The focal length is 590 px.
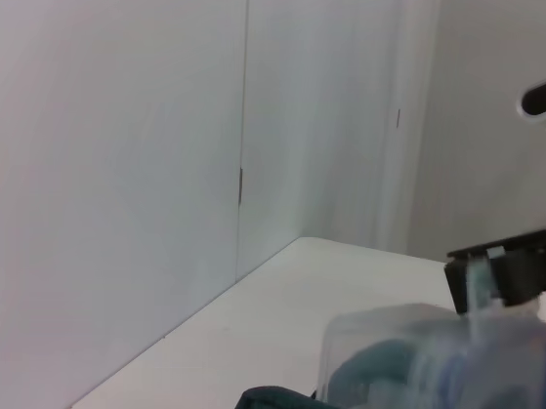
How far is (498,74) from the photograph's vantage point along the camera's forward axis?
1584 mm

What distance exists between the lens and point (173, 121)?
0.538 m

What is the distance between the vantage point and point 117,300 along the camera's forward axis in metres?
0.513

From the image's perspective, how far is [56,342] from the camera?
1.486ft

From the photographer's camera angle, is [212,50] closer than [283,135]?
Yes

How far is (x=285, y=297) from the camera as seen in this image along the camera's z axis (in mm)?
714

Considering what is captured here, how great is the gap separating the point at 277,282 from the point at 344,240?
418 mm

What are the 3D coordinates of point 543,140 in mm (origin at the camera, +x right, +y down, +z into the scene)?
(705, -168, 1570)

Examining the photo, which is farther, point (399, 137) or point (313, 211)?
point (399, 137)

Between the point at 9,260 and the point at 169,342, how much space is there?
0.759 feet

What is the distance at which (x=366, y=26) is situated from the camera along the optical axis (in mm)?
1005

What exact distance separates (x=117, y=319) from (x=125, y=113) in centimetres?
17.9

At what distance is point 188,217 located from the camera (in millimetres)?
593

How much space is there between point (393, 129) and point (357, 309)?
2.357ft

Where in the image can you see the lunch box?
[426,378]

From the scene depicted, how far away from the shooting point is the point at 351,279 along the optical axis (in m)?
0.778

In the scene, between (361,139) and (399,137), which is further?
(399,137)

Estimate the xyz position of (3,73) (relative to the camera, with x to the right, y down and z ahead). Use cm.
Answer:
(-16.3, -7.9, 36.6)
